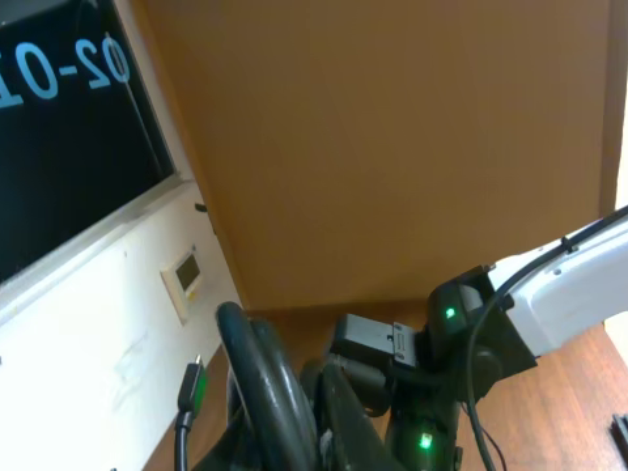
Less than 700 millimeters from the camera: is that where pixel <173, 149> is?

no

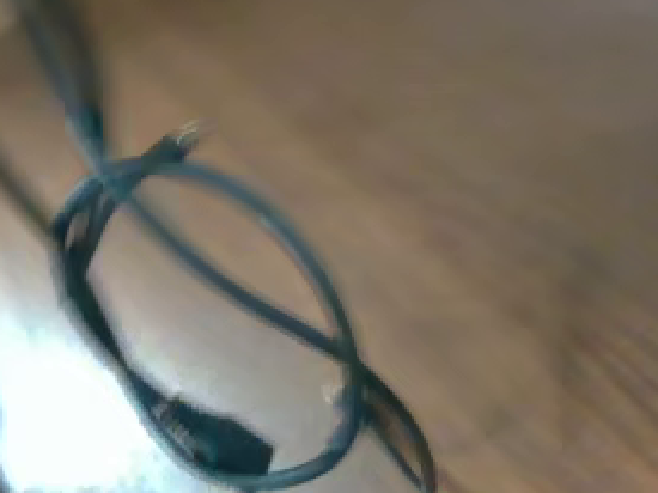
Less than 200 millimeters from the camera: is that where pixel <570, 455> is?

no

